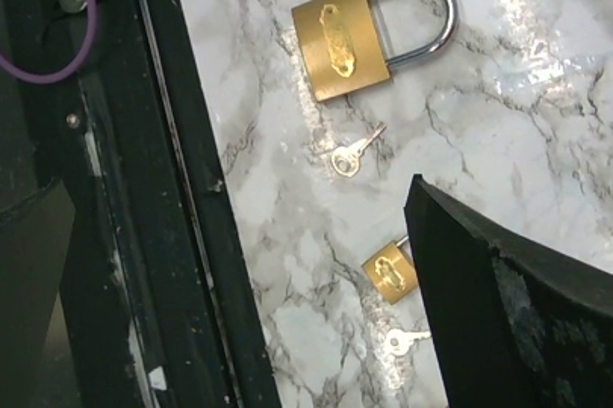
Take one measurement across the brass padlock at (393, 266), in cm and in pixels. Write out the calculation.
True size ≈ 2.9 cm
Endpoints: (383, 250), (411, 291)
Size in the image = √((411 − 383)² + (291 − 250)²) = 50 px
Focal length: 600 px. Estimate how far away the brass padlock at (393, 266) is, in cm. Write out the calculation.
Depth = focal length × true size / size in the image = 600 × 2.9 / 50 = 34.8 cm
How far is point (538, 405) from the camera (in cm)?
7.9
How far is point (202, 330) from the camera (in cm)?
41.8
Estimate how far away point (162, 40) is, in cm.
45.6
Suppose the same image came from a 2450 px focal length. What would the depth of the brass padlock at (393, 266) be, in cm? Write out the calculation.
Depth = focal length × true size / size in the image = 2450 × 2.9 / 50 = 142.1 cm
